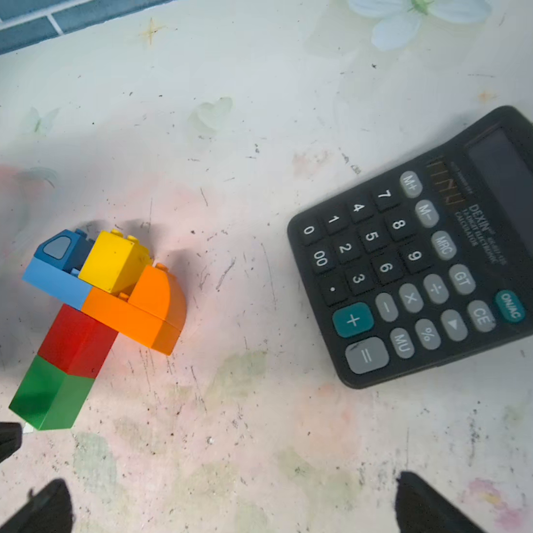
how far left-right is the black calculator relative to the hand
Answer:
right: 140 millimetres
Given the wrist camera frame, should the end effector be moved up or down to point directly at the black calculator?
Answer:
up
